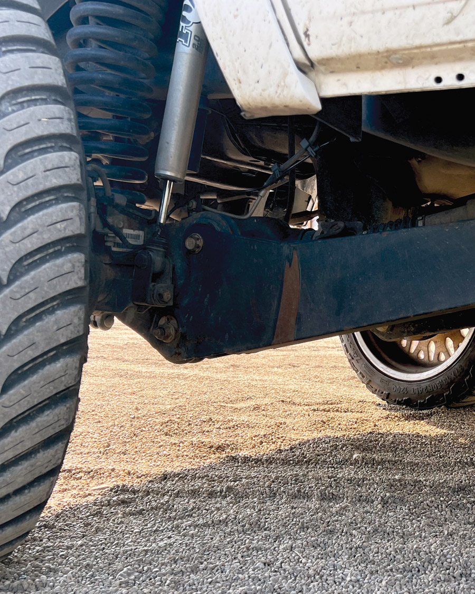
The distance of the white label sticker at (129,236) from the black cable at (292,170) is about 1.1 ft.
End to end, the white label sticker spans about 0.2 ft.
